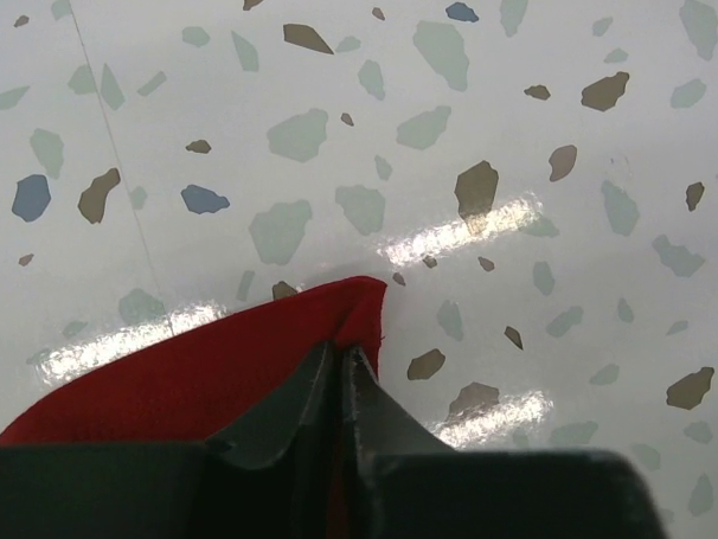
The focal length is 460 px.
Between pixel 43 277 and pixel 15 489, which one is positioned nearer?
pixel 15 489

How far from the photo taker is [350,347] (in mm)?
140

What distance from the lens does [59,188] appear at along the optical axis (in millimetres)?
154

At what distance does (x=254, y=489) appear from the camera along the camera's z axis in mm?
43

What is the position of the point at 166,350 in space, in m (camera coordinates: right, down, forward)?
(-0.063, 0.026, 0.150)

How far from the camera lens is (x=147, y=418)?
0.486 feet

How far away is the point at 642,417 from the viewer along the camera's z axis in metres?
0.156

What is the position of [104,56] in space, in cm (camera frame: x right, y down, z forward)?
(-8.6, -7.2, 15.6)

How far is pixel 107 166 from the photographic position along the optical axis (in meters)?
0.155

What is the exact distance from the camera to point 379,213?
0.514 feet

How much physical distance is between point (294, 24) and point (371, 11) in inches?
1.06

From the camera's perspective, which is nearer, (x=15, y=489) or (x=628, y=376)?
(x=15, y=489)

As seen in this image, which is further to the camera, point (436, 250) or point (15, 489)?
point (436, 250)

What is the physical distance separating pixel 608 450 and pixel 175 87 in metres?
0.192

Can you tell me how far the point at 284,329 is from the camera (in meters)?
0.151

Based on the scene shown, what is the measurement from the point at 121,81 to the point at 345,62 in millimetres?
76

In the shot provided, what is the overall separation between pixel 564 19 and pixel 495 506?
177 mm

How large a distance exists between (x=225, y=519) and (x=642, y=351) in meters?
0.163

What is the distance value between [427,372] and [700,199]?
0.114m

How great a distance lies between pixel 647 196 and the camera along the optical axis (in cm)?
15.9

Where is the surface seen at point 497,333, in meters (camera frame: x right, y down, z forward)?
(0.047, 0.022, 0.156)
